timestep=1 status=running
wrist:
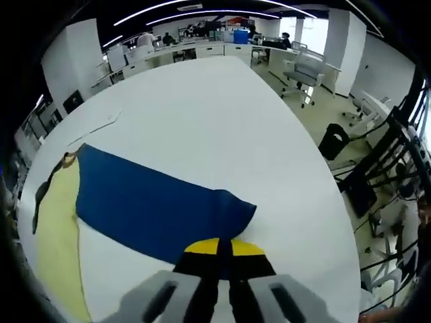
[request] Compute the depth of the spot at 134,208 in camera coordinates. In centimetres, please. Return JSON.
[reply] {"estimate_cm": 15.0}
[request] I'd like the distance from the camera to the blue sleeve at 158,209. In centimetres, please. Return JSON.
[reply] {"estimate_cm": 15.0}
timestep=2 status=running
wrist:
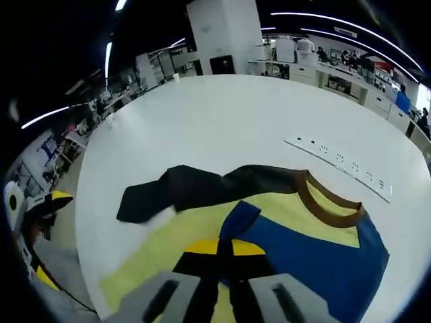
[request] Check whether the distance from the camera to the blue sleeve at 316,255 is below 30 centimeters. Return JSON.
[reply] {"estimate": true}
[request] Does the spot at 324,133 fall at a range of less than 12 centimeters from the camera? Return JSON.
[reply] {"estimate": false}
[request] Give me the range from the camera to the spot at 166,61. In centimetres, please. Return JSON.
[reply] {"estimate_cm": 395.6}
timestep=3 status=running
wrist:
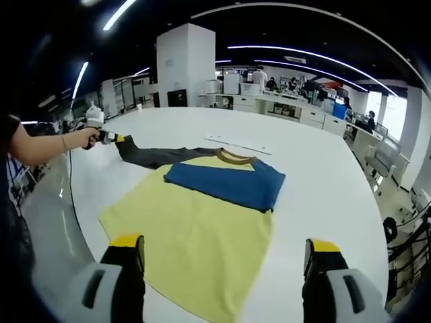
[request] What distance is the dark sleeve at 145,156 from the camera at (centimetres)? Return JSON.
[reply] {"estimate_cm": 46.6}
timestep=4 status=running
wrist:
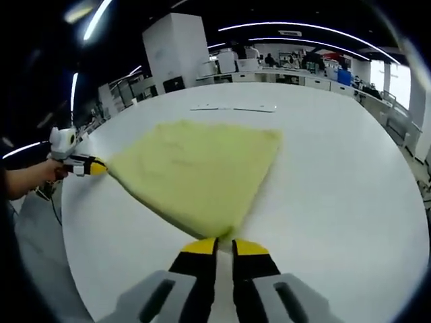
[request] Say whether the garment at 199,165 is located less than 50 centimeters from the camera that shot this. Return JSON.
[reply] {"estimate": true}
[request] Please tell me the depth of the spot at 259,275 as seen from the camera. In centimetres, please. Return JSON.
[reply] {"estimate_cm": 6.0}
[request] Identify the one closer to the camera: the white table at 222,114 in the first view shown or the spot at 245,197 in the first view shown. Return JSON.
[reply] {"estimate": "spot at 245,197 in the first view shown"}
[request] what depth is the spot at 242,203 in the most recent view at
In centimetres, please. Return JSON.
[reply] {"estimate_cm": 15.1}
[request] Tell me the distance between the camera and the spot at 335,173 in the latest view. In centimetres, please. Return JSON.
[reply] {"estimate_cm": 15.8}
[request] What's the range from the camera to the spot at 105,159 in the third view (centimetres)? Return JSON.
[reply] {"estimate_cm": 48.4}
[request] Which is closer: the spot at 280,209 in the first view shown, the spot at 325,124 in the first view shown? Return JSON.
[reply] {"estimate": "spot at 280,209 in the first view shown"}
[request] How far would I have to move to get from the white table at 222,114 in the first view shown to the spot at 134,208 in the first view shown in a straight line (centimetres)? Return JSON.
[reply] {"estimate_cm": 21.1}
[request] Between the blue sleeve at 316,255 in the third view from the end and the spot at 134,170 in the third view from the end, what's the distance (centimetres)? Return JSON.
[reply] {"estimate_cm": 41.2}
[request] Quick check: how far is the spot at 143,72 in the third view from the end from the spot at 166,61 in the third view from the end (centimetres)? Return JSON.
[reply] {"estimate_cm": 97.6}
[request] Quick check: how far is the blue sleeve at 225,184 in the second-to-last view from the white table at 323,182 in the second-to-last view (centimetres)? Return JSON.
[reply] {"estimate_cm": 29.5}
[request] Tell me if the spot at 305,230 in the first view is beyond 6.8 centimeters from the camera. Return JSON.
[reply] {"estimate": true}
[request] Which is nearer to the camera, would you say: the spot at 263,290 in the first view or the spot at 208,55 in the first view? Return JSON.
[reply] {"estimate": "spot at 263,290 in the first view"}
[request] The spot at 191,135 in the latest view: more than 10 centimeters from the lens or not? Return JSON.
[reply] {"estimate": true}
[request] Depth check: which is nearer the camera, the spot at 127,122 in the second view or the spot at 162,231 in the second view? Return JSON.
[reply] {"estimate": "spot at 162,231 in the second view"}
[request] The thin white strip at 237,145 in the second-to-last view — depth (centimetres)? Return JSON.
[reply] {"estimate_cm": 53.3}
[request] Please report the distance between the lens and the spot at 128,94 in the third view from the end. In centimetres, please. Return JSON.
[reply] {"estimate_cm": 385.5}
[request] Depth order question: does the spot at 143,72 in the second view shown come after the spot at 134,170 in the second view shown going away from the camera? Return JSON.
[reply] {"estimate": true}
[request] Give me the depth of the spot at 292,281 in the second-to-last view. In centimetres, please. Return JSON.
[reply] {"estimate_cm": 15.9}
